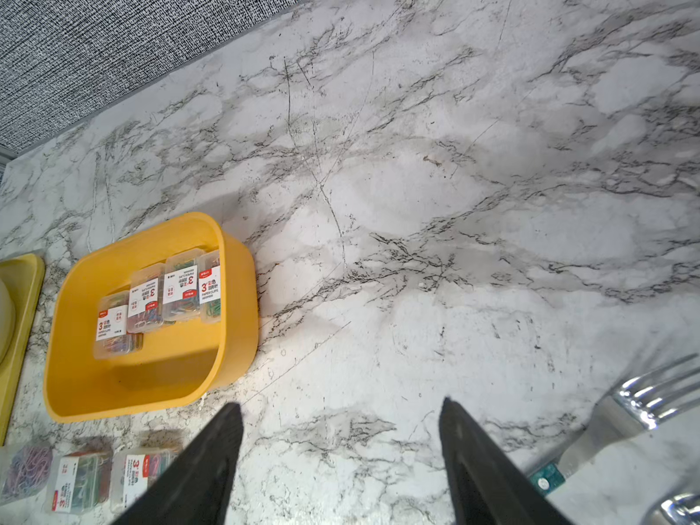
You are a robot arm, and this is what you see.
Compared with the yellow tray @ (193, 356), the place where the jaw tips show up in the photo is lower.
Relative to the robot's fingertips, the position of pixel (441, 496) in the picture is lower.
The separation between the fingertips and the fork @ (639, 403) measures 216 mm.
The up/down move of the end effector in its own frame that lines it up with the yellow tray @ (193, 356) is 151 mm down.
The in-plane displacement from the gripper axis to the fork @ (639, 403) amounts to 190 mm right and 76 mm down.
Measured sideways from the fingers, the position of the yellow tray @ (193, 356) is 166 mm left.
